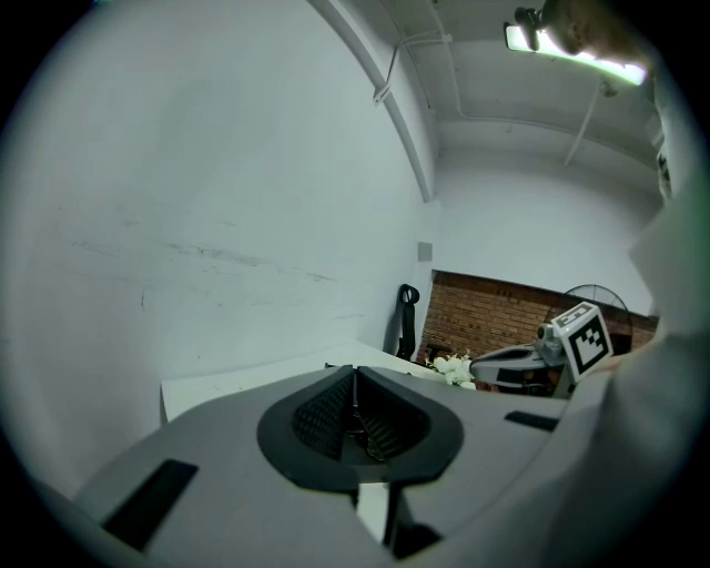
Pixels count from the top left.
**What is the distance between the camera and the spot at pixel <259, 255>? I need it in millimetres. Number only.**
387

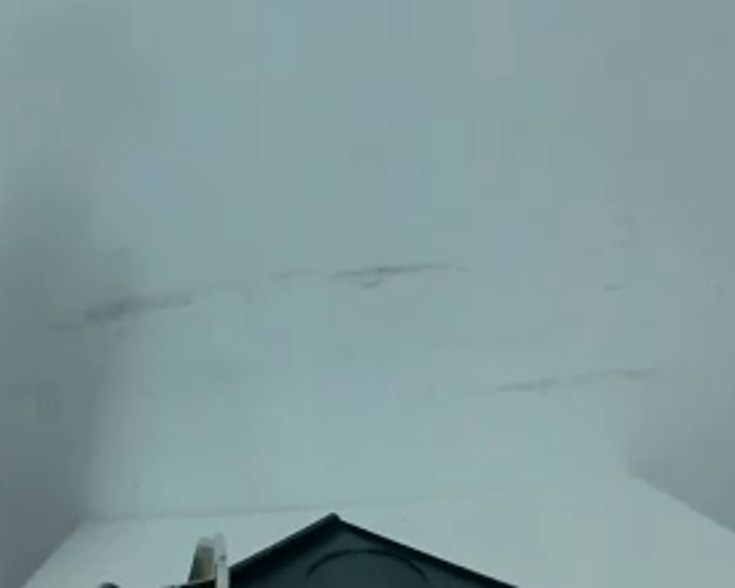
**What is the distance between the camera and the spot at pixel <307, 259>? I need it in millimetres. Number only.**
497

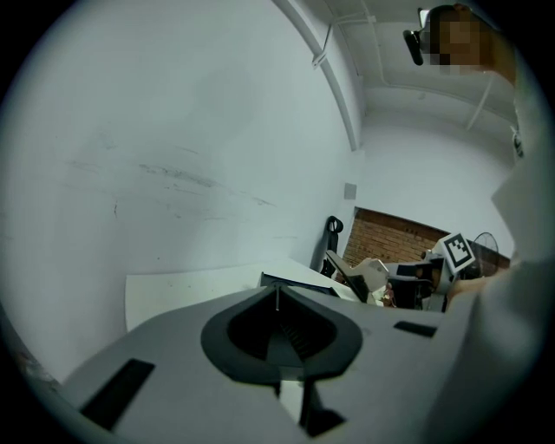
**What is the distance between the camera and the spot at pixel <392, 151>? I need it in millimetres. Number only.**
1346

